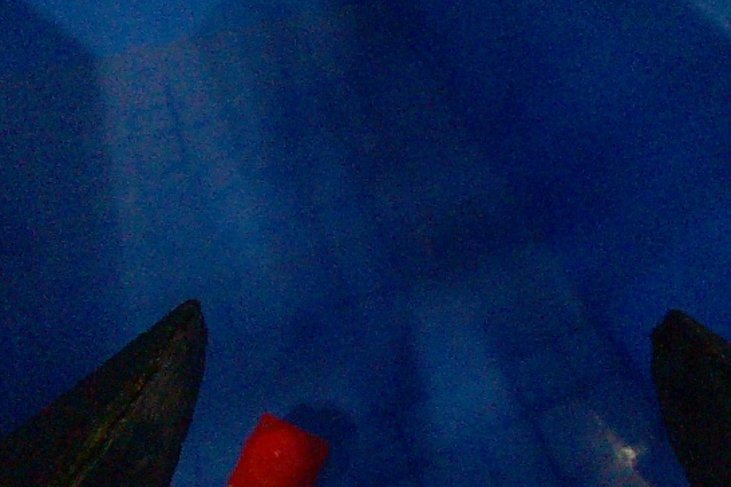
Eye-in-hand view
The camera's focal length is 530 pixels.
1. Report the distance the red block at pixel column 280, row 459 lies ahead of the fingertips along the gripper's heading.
For the fingertips to be even with the red block at pixel column 280, row 459, the arm must advance 4.7 centimetres.
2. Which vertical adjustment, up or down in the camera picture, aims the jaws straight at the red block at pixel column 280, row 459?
To be aimed dead at the red block at pixel column 280, row 459, I should move in my camera view down.
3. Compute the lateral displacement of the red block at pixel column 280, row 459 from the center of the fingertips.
Lining my fingers up with the red block at pixel column 280, row 459 takes a sideways move of 4.8 centimetres left.
